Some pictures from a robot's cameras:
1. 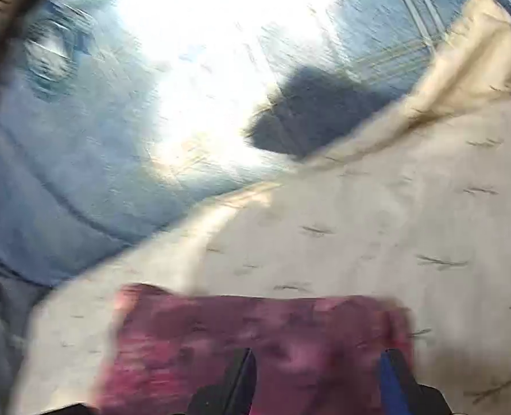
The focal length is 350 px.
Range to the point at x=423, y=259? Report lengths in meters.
0.202 meters
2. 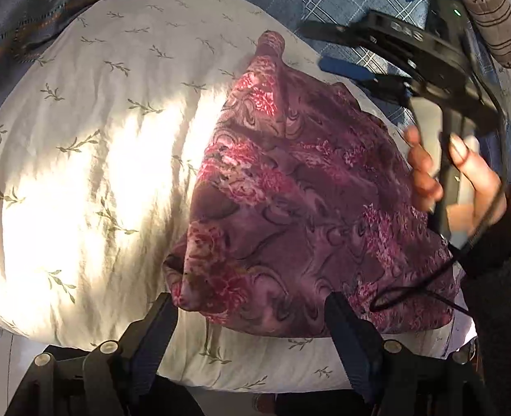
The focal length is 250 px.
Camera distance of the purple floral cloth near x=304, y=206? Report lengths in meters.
0.162 meters
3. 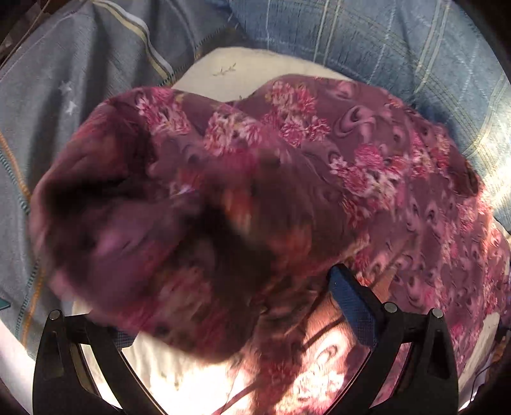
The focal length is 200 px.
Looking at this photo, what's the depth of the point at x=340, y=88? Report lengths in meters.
0.133 meters
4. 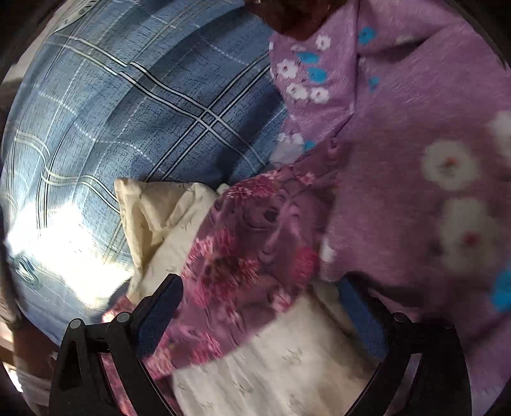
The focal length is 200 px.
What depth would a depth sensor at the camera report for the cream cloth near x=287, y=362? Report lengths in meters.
0.099 meters
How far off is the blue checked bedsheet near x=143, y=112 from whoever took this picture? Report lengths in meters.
0.157 meters
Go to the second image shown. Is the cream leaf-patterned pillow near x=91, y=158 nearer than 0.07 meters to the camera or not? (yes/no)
No
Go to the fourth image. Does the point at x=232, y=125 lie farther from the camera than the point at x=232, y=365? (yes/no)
Yes
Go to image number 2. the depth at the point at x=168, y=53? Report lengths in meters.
0.191 meters
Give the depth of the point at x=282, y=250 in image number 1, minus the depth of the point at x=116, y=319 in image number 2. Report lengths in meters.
0.178 meters
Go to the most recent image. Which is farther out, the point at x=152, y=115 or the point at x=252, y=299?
The point at x=152, y=115
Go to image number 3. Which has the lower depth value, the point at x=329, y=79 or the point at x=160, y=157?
The point at x=160, y=157
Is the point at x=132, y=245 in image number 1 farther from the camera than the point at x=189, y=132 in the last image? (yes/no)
Yes
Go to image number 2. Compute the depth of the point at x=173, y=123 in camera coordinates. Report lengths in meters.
0.164 meters
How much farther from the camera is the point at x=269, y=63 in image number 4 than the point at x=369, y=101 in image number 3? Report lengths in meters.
0.030 meters
